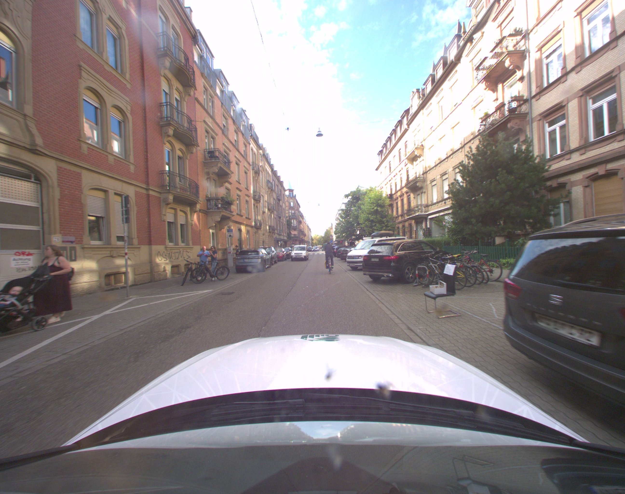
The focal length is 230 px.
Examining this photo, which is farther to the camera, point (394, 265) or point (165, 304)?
point (394, 265)

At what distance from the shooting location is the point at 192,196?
1333 cm

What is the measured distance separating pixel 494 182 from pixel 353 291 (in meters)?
8.63

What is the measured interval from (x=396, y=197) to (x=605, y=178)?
26.1 metres

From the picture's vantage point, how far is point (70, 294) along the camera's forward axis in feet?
17.0

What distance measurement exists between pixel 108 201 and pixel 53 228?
229 centimetres

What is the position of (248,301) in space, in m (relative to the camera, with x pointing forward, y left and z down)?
(6.78, 1.99, 1.59)

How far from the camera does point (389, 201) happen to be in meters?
36.6

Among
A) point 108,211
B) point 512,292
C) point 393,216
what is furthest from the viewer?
point 393,216

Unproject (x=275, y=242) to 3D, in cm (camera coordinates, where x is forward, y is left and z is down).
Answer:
(4168, 739, -54)

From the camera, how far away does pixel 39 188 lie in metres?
7.02

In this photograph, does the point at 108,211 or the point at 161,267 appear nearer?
the point at 108,211

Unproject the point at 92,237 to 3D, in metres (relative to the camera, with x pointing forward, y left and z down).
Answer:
(8.58, 8.21, -0.28)

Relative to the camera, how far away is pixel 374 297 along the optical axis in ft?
22.2

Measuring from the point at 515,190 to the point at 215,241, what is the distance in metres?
19.0

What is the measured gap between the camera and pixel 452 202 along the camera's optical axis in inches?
512

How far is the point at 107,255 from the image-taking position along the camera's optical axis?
350 inches

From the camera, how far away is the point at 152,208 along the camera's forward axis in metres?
11.2

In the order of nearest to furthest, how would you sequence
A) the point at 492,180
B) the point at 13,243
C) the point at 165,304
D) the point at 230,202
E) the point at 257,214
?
the point at 165,304 → the point at 13,243 → the point at 492,180 → the point at 230,202 → the point at 257,214

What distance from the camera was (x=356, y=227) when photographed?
42.5 m

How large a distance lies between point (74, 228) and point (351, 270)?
12741mm

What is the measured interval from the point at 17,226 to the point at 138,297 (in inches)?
136

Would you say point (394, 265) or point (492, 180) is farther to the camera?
point (492, 180)
